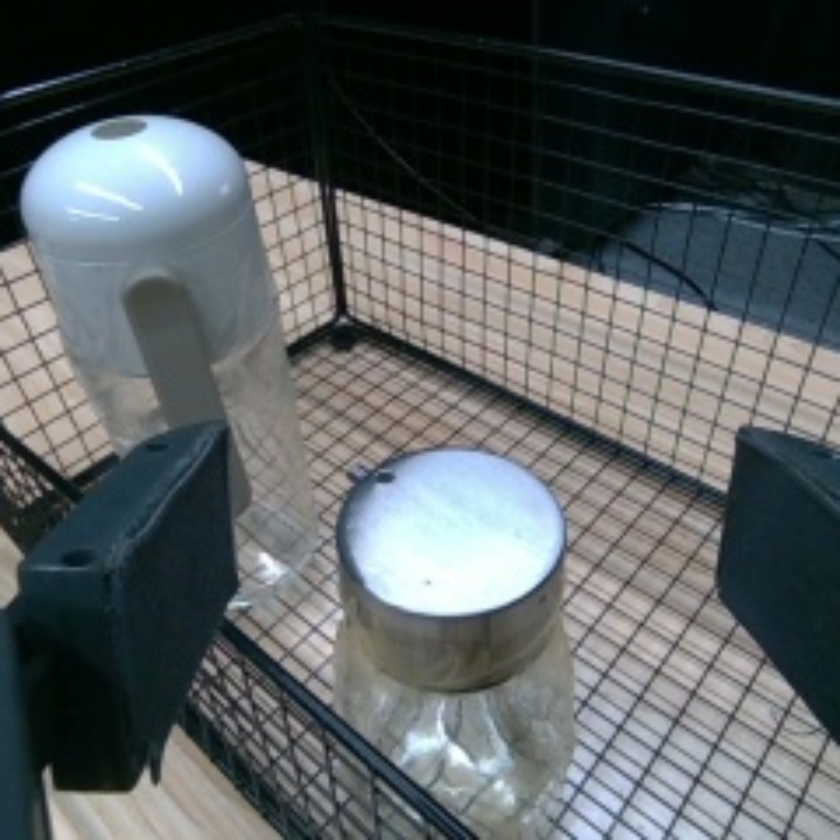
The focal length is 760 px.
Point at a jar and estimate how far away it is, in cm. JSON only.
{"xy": [138, 201], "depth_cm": 18.0}
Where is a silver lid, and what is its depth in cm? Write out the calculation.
Position in the image: (453, 533)
Opposite edges: (451, 449), (451, 687)
Span in pixels = 687 - 449 = 238 px
Actual span ≈ 5.4 cm
Depth = focal length · actual span / span in pixels = 760 · 5.4 / 238 = 17.2 cm
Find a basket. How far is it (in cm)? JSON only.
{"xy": [509, 313], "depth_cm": 43.5}
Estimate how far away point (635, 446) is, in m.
0.346
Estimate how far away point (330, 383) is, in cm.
39.4
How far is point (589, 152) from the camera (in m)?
1.474
